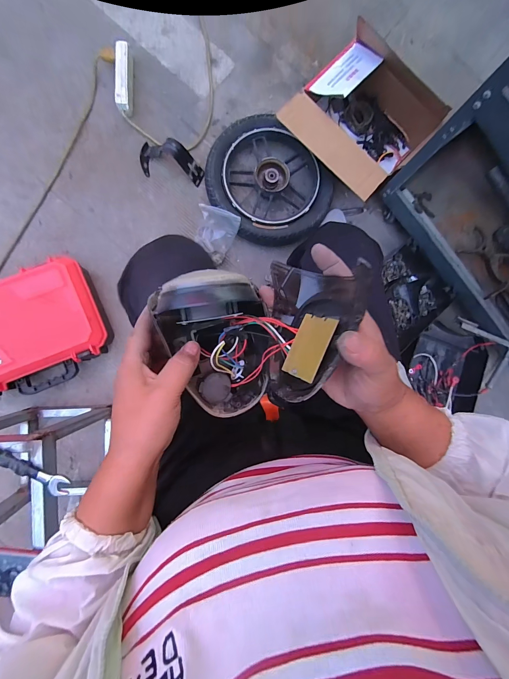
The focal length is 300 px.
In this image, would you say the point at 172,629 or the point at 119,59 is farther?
the point at 119,59

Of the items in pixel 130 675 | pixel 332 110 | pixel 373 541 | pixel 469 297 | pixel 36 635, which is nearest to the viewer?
pixel 130 675

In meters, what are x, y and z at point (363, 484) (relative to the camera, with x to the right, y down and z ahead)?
(0.081, 0.107, 0.218)

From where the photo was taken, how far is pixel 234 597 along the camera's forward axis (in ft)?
0.557

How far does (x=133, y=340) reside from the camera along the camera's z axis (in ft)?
0.890

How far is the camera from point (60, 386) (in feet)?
2.644

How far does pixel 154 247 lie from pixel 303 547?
39.5 cm

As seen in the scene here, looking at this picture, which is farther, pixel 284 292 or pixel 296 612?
pixel 284 292

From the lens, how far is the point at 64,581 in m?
0.231

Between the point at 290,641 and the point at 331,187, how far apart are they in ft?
2.998

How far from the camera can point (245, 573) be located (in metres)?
0.179

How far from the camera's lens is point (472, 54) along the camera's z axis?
3.083 ft

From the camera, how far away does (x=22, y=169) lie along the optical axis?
2.686 ft

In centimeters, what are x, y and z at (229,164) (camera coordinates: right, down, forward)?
(-6.9, -48.9, 82.7)

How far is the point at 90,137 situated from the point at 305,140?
611 mm

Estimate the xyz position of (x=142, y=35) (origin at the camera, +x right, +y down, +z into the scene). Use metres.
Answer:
(-0.331, -0.901, 0.876)

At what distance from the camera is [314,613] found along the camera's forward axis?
0.536 ft

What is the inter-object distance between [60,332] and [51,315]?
0.043m

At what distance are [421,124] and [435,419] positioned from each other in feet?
2.930

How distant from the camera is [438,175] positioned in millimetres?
820

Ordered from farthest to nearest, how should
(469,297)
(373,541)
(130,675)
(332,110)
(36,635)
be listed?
(332,110), (469,297), (36,635), (373,541), (130,675)

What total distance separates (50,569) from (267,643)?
182 mm

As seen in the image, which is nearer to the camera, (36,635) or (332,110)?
(36,635)
